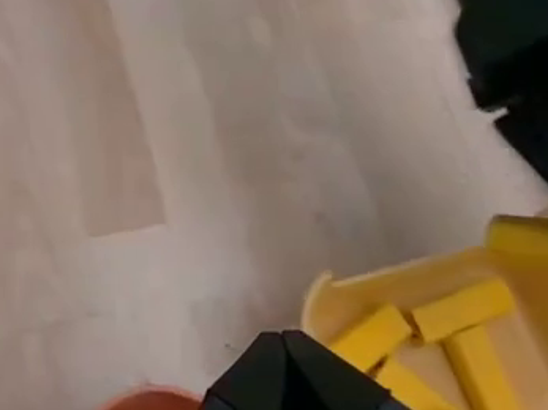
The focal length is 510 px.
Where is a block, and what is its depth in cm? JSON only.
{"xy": [488, 390], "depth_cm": 31.2}
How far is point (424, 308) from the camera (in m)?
0.317
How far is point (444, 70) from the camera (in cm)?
40.5
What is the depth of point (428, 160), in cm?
37.3
